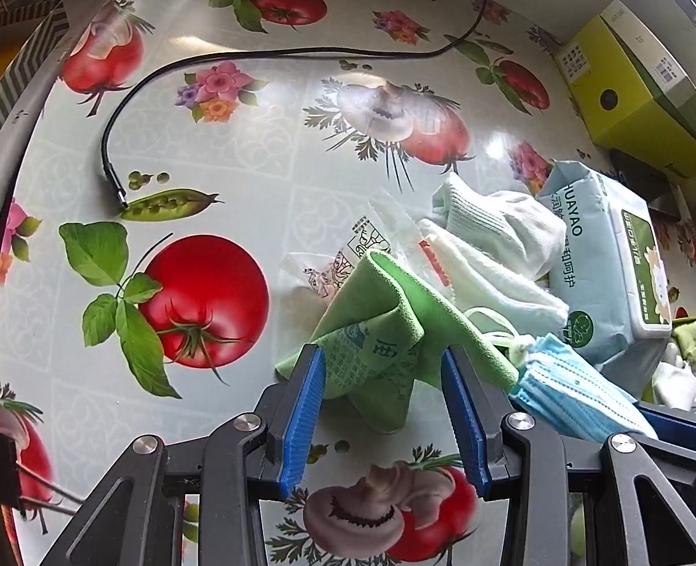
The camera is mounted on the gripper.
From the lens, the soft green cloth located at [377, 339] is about 12.9 cm away.
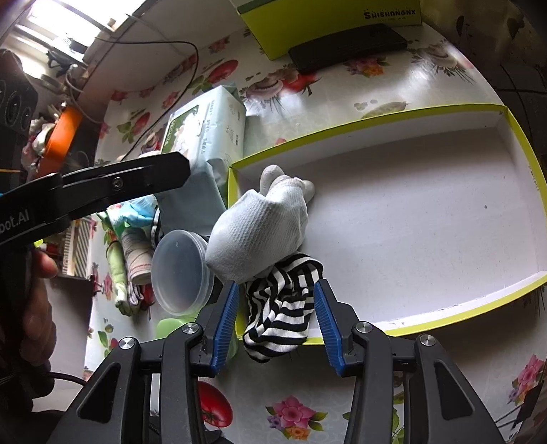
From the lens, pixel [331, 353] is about 7.4 cm away.
